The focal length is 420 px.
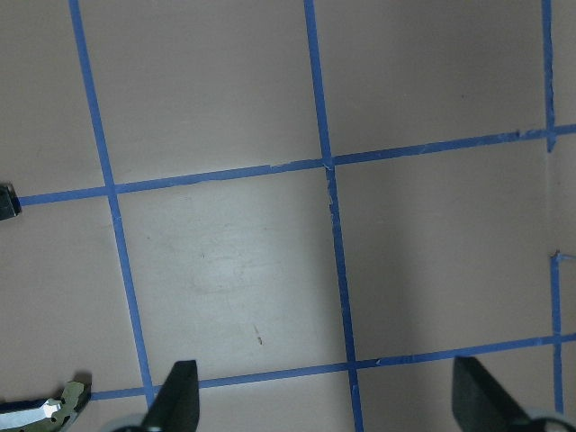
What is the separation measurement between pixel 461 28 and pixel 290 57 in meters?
0.18

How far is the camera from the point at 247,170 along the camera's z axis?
1.493 feet

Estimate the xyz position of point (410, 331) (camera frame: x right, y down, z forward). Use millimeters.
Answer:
(140, 132, 484)

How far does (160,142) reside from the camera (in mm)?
450

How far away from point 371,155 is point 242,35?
0.18 metres

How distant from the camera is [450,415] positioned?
50.1cm

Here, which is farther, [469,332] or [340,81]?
[469,332]

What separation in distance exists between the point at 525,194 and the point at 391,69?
0.664 feet

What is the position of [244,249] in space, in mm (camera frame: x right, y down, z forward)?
(-52, 36, 469)

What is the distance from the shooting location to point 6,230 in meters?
0.46

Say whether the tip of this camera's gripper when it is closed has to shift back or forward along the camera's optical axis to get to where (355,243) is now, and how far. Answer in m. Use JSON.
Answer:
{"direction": "forward", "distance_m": 0.308}

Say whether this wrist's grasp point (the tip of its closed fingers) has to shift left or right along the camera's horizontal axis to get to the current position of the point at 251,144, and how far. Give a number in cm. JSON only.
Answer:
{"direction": "left", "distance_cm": 5.4}

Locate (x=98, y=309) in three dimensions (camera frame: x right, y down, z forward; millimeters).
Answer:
(-220, 105, 478)

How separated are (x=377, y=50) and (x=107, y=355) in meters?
0.46

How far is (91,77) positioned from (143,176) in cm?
11.5

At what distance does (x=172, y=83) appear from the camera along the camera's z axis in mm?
441

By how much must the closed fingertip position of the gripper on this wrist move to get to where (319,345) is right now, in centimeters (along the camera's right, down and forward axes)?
(2.1, 9.1, 32.6)

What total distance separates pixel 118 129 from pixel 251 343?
0.28 m

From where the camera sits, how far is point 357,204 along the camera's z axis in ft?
1.51

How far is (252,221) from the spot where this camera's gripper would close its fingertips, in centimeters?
31.3

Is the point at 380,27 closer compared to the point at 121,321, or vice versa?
the point at 380,27

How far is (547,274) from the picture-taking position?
474 mm

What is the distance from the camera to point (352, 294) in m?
0.48

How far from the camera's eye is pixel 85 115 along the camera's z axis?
445 millimetres
